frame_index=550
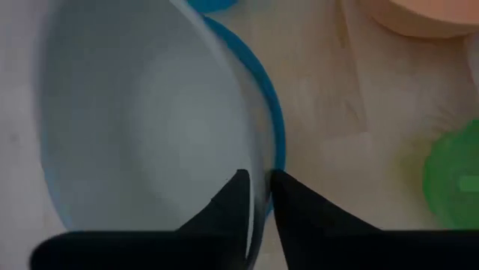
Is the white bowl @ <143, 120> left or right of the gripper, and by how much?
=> Left 0.078 m
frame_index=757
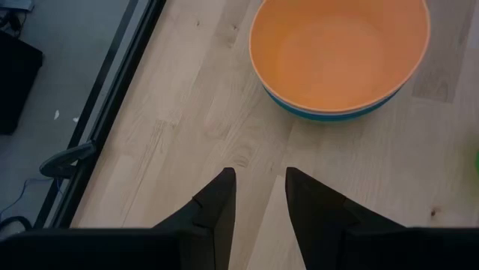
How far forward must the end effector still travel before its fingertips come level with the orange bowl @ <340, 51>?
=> About 0.196 m
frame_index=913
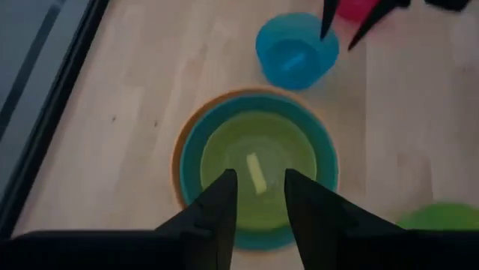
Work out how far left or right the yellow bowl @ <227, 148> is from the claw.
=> Left 0.025 m
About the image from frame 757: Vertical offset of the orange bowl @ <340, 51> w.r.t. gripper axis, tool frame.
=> Up 0.052 m
